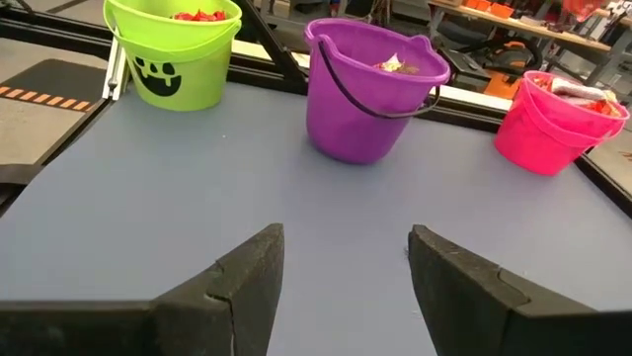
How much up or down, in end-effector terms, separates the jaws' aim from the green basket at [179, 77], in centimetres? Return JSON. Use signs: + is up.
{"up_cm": 3.6}
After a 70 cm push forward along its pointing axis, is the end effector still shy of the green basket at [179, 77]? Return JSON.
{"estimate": false}
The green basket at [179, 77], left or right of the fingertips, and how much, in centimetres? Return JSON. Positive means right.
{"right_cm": -17.1}
